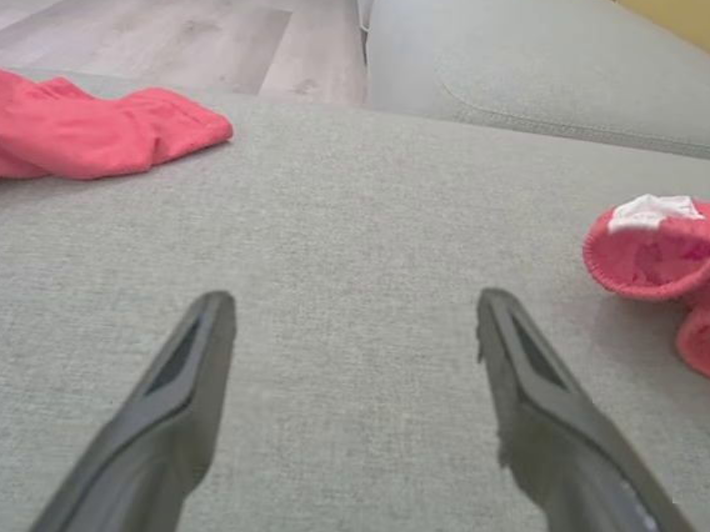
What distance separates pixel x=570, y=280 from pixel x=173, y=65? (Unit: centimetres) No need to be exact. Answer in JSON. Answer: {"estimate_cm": 155}
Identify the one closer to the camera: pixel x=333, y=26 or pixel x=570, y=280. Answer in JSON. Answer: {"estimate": "pixel x=570, y=280"}
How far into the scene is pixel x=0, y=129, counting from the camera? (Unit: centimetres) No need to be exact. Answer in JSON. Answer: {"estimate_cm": 28}
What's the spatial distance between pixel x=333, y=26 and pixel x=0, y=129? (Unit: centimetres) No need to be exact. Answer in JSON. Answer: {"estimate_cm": 212}
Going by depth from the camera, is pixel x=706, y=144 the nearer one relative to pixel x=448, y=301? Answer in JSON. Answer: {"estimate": false}
